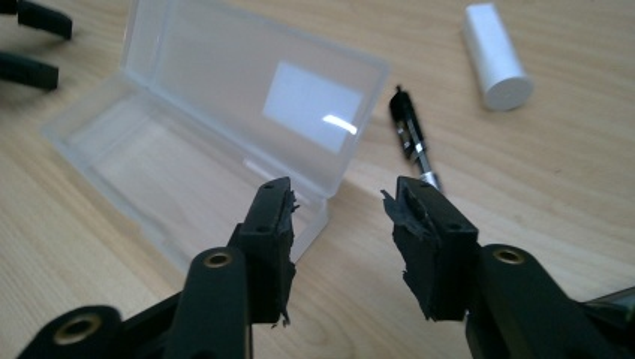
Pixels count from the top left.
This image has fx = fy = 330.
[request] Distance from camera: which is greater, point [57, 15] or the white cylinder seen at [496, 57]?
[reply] point [57, 15]
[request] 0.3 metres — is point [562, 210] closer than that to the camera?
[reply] yep
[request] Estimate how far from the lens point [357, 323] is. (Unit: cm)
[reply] 15.3 centimetres
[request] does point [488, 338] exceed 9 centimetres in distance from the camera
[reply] nope
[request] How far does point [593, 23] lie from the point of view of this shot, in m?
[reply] 0.242 metres
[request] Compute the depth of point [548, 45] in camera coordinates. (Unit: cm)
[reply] 23.6 centimetres
